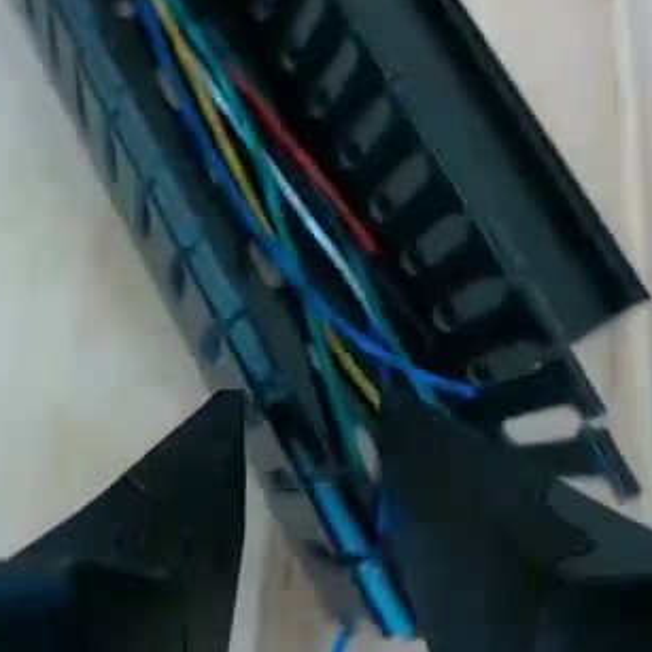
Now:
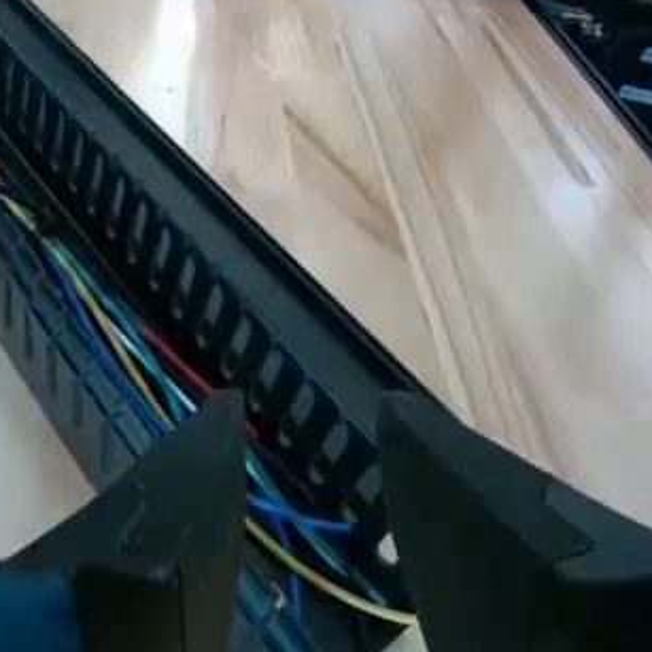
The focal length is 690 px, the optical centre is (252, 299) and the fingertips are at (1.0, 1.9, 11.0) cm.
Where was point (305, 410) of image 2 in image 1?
[442, 246]
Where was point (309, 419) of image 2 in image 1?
[447, 258]
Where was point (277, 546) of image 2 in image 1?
[375, 393]
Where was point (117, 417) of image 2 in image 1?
[192, 253]
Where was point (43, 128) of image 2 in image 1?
out of view
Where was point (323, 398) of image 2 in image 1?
[479, 242]
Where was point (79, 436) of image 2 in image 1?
[145, 248]
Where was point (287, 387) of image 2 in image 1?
[428, 213]
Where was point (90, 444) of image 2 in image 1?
[157, 264]
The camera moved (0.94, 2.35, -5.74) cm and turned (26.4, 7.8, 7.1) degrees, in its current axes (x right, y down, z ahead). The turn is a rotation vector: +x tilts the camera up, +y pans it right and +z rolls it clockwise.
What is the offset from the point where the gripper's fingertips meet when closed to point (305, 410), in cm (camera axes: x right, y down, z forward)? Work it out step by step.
Match in image 1: (442, 246)
Lens distortion: small
Corrected for the turn = (442, 246) rotated by (-26.4, -7.8, -7.1) degrees = (364, 555)
Parallax in y = 555 - 410 = 145 px
Pixels from centre = 555 - 299 = 256 px
Depth = (focal length * move down - pixels from centre * move ahead) / parallax = (690 * 2.35 - 256 * (-5.74)) / 145 = (1621.5 - (-1469.44)) / 145 = 3090.94 / 145 = 21.3 cm
Right of the camera = (x - centre x) * depth / focal length = (305 - 252) * 21.3 / 690 = 1.6 cm
Down from the camera = (y - centre y) * depth / focal length = (410 - 299) * 21.3 / 690 = 3.4 cm
Offset = (right, down, depth) - fingertips = (1.6, 3.4, 21.3) - (1.0, 1.9, 11.0) = (0.6, 1.5, 10.3) cm
If I closed now, would that point be between the fingertips? no
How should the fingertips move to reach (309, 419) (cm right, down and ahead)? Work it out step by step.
Match in image 1: (447, 258)
Lens distortion: small
Corrected for the turn = (447, 258) rotated by (-26.4, -7.8, -7.1) degrees = (372, 568)
Parallax in y = 568 - 419 = 149 px
Pixels from centre = 568 - 299 = 269 px
Depth = (focal length * move down - pixels from centre * move ahead) / parallax = (690 * 2.35 - 269 * (-5.74)) / 149 = (1621.5 - (-1544.06)) / 149 = 3165.56 / 149 = 21.2 cm
Right of the camera = (x - centre x) * depth / focal length = (309 - 252) * 21.2 / 690 = 1.8 cm
Down from the camera = (y - centre y) * depth / focal length = (419 - 299) * 21.2 / 690 = 3.7 cm
Offset = (right, down, depth) - fingertips = (1.8, 3.7, 21.2) - (1.0, 1.9, 11.0) = (0.8, 1.8, 10.2) cm
If I closed now, would that point be between the fingertips? no
